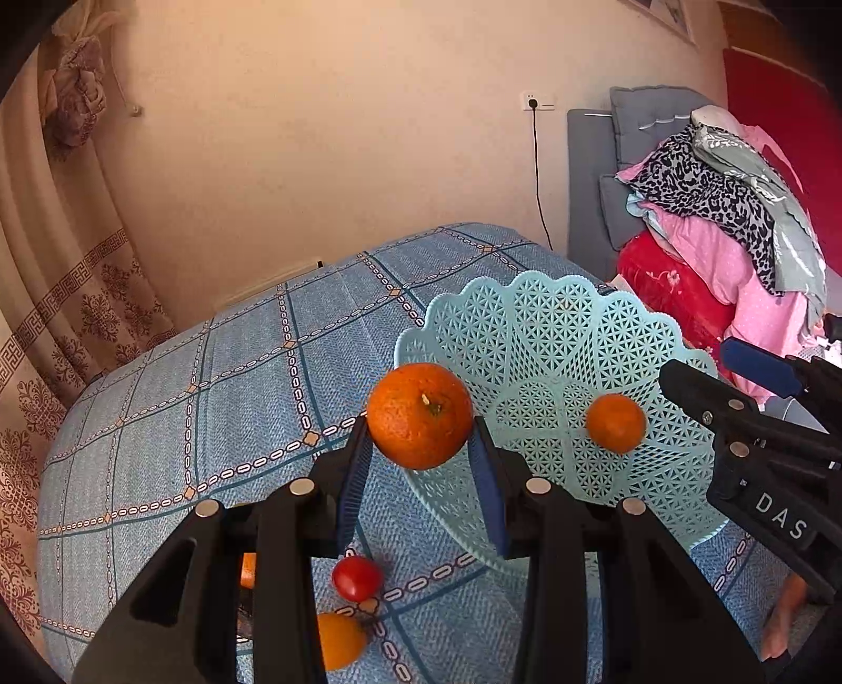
**Question:** Determine the distance from the larger orange at 419,407 to the red tomato at 358,578. Measure in centimetres. Tell me briefly.
**Answer:** 11.3 centimetres or so.

**Question:** Estimate how far the blue checked bedspread at 229,409 lies from the small orange fruit at 615,421 in the physical scene. Measure in centimetres. Tell me briefly.
**Answer:** Close to 30.9 centimetres.

**Question:** Tell me the width of the larger orange at 419,407 in the real world. Measure in centimetres. Tell me briefly.
**Answer:** Close to 3.6 centimetres.

